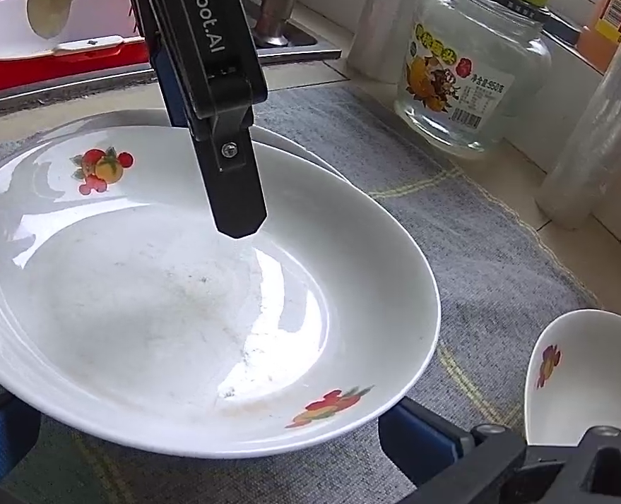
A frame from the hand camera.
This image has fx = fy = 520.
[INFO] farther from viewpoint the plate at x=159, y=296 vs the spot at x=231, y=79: plate at x=159, y=296
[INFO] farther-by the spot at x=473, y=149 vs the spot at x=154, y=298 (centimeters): 22.9
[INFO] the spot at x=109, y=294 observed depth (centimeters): 15.8
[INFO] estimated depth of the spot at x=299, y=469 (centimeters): 17.5
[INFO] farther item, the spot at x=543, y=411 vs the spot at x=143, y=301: spot at x=543, y=411
